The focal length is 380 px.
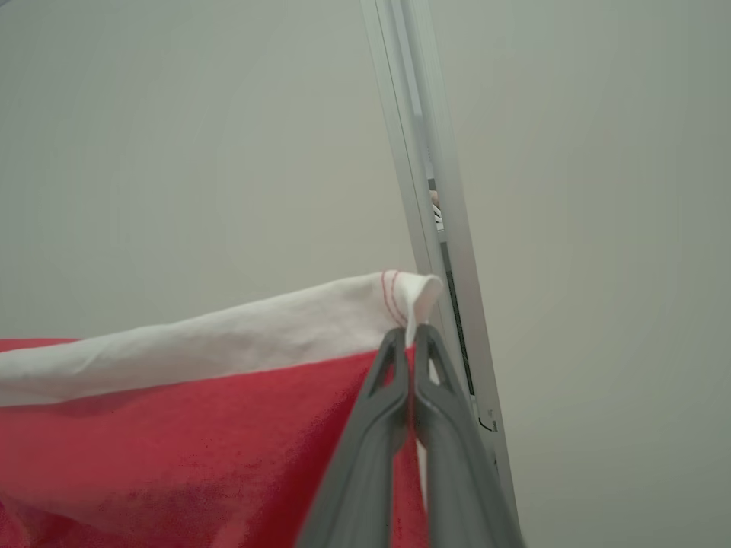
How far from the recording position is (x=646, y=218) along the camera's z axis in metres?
0.392

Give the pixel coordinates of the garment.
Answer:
[188,425]

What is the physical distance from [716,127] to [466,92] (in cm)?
26.8

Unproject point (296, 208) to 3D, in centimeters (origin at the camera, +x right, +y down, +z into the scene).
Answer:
(-9.6, -9.2, 55.9)

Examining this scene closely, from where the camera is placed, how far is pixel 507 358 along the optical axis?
18.99 inches

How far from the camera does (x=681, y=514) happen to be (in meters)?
0.413

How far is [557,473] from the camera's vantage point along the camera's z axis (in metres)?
0.475

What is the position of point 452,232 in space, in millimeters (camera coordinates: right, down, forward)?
(114, -54, 485)

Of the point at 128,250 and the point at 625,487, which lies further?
the point at 128,250

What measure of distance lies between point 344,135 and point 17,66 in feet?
1.410

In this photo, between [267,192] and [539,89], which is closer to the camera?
[539,89]

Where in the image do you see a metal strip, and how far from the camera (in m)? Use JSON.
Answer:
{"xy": [422, 191], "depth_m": 0.489}

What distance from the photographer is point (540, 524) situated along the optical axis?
497 mm

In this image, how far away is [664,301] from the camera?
395 millimetres

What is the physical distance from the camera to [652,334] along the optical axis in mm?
403

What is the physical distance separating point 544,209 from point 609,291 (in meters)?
0.126

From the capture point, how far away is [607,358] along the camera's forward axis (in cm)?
42.8

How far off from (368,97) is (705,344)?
50.5 cm

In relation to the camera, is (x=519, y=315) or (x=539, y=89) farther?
(x=519, y=315)
